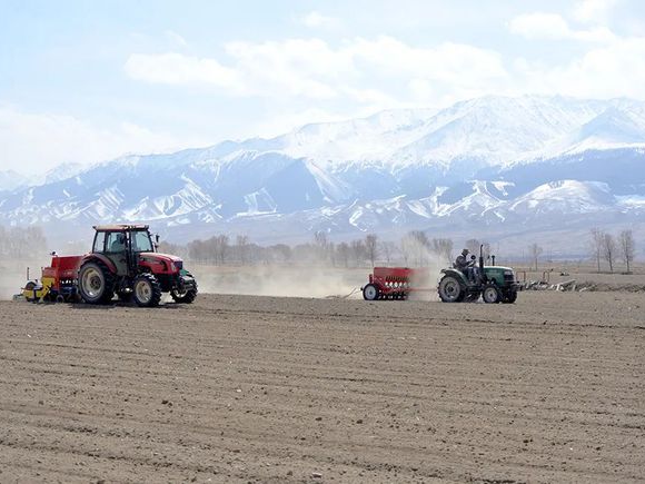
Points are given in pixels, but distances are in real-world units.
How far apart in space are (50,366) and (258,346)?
460 cm

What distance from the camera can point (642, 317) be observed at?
2811cm

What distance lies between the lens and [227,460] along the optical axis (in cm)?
1014

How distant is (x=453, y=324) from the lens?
80.1 feet

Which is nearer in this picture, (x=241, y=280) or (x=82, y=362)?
(x=82, y=362)

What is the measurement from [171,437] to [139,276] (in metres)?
17.7

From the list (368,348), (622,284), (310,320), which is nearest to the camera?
(368,348)

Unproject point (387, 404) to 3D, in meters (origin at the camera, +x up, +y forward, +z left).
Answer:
(-2.33, 13.07, -0.93)

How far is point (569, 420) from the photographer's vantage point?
1216 centimetres

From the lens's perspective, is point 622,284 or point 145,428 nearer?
point 145,428

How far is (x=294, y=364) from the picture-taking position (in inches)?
653

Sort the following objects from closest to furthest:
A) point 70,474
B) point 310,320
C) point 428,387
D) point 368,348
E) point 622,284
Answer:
point 70,474 → point 428,387 → point 368,348 → point 310,320 → point 622,284

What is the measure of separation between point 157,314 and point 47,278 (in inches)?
261

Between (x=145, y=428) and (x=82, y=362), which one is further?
(x=82, y=362)

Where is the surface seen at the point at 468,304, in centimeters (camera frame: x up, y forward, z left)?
(-221, 3231, -518)

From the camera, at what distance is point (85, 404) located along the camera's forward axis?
12804 mm

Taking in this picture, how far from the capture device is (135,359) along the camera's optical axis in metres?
16.9

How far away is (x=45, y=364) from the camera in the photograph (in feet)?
53.4

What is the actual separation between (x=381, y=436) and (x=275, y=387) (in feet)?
11.2

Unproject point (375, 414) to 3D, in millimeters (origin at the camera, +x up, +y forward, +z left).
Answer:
(-2347, 12410, -719)

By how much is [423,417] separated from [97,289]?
18799 mm

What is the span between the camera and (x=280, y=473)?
9.65 metres

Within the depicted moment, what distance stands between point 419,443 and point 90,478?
12.6 feet
